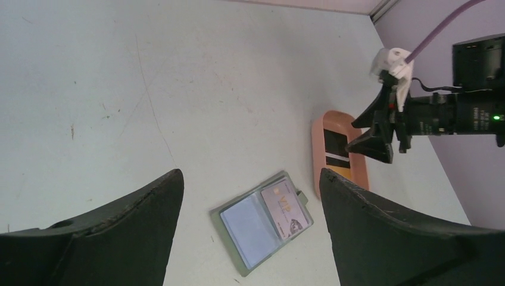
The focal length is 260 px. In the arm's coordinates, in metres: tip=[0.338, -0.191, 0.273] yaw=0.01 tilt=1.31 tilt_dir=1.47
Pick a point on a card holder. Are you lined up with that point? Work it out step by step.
Card holder: pixel (242, 220)
Spot straight below the gripper: (183, 222)
Error right in the picture ≈ 0.090 m
Error up in the picture ≈ 0.007 m
Picture right, in the arm's axes = (cos(yaw), sin(yaw)) = (cos(0.01), sin(0.01)) = (1.000, 0.010)
Picture up, in the arm's axes = (-sin(yaw), cos(yaw)) = (-0.010, 1.000)
Move = error right × picture right + error up × picture up = 0.090 × (1.000, 0.010) + 0.007 × (-0.010, 1.000) = (0.090, 0.008) m
New position = tip + move = (0.338, -0.191) + (0.090, 0.008) = (0.428, -0.183) m
Length of the move = √(0.090² + 0.008²) = 0.090 m
Lined up (within 0.02 m)? 0.090 ≥ 0.02, so no
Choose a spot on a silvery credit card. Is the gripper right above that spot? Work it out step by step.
Silvery credit card: pixel (279, 193)
Spot straight below the gripper: (183, 222)
Error right in the picture ≈ 0.156 m
Error up in the picture ≈ 0.053 m
Picture right, in the arm's axes = (cos(yaw), sin(yaw)) = (cos(0.01), sin(0.01)) = (1.000, 0.010)
Picture up, in the arm's axes = (-sin(yaw), cos(yaw)) = (-0.010, 1.000)
Move = error right × picture right + error up × picture up = 0.156 × (1.000, 0.010) + 0.053 × (-0.010, 1.000) = (0.155, 0.055) m
New position = tip + move = (0.338, -0.191) + (0.155, 0.055) = (0.493, -0.136) m
Length of the move = √(0.155² + 0.055²) = 0.164 m
Lined up (within 0.02 m)? 0.164 ≥ 0.02, so no
